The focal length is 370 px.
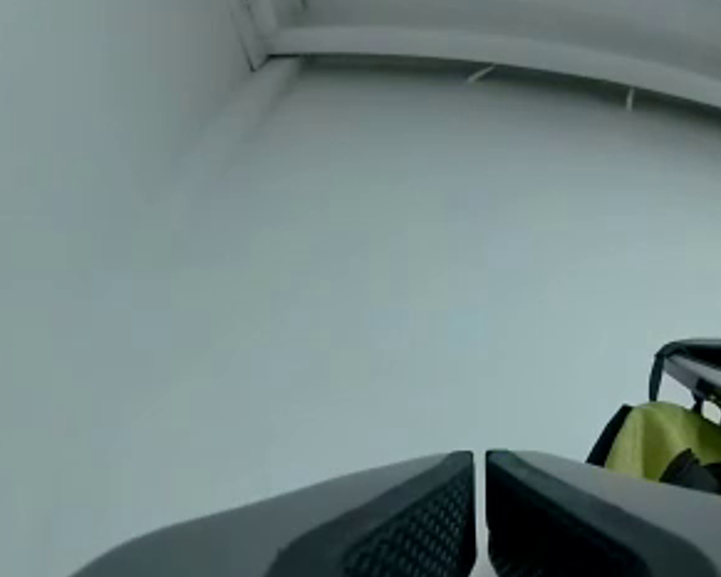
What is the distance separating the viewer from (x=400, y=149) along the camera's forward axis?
1023 millimetres

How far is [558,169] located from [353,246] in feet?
1.895

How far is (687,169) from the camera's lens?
75.5cm

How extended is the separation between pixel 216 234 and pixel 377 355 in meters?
0.561

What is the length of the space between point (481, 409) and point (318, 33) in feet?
4.091

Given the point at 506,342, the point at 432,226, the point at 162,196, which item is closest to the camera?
the point at 506,342

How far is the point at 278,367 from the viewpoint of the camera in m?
0.799

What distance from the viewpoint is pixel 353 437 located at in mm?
698

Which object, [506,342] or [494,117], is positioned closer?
[506,342]

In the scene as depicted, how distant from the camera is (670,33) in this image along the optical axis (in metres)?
0.784

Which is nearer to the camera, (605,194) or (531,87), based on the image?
(605,194)

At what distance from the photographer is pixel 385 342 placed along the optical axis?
774mm

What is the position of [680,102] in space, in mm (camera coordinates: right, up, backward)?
(1047, 655, -871)

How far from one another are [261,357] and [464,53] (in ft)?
3.351

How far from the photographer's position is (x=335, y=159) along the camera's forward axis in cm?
106.0

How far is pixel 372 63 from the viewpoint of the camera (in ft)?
4.129

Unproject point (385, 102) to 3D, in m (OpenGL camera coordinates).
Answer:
(0.055, 0.595, -1.137)
